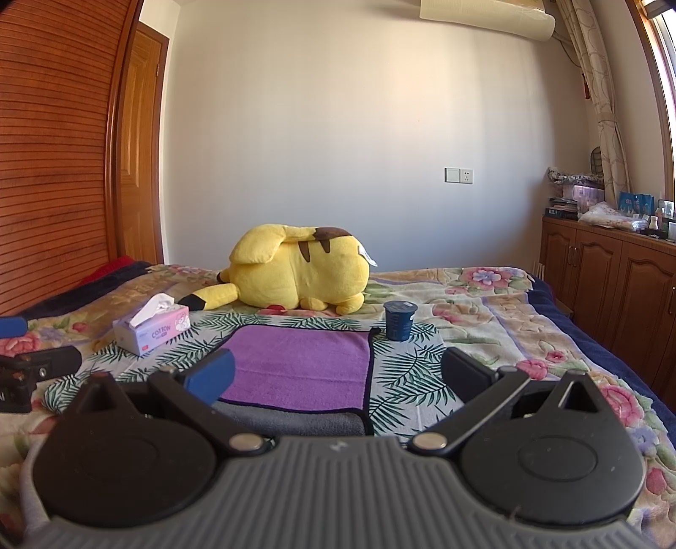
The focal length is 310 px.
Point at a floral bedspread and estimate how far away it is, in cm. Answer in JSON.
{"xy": [480, 309], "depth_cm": 79.8}
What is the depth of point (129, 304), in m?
0.726
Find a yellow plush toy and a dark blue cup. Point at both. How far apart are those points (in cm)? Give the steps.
Yellow plush toy: pixel (311, 267), depth ≈ 81.5 cm
Dark blue cup: pixel (400, 313), depth ≈ 59.1 cm
Offset in the image plane ≈ 21.2 cm
Depth offset = 81.5 - 59.1 = 22.4 cm
Total distance = √(offset in the image plane² + depth offset²) = √(21.2² + 22.4²) = 30.8 cm
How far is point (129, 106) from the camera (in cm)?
138.9
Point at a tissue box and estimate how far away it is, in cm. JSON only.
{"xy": [139, 340], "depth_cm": 48.9}
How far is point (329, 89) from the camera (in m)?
1.609
